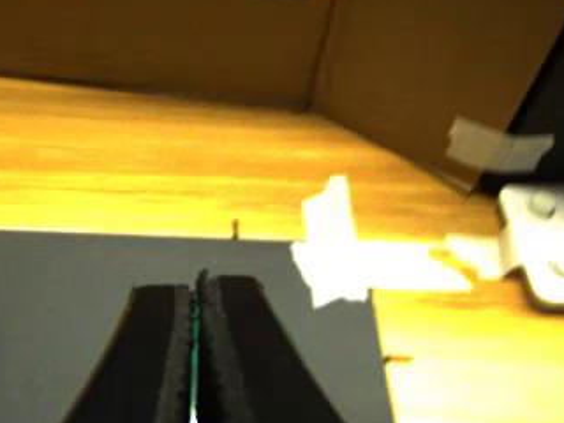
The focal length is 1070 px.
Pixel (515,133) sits 494 millimetres from the camera.
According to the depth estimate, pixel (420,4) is 470 millimetres from the camera.
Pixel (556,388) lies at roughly 464 millimetres from the camera.
